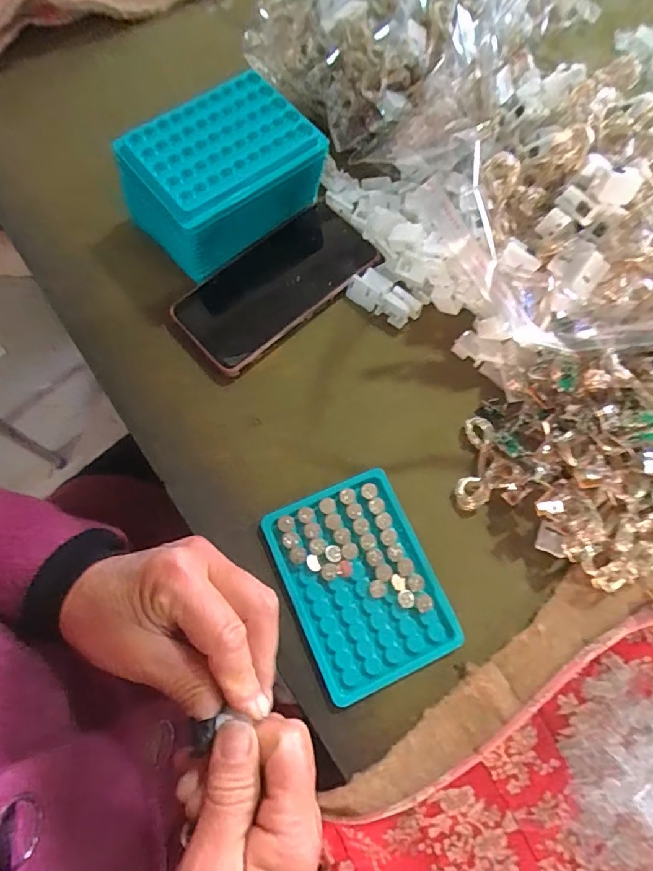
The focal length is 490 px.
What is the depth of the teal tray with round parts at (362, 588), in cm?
33.5
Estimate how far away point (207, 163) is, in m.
0.353
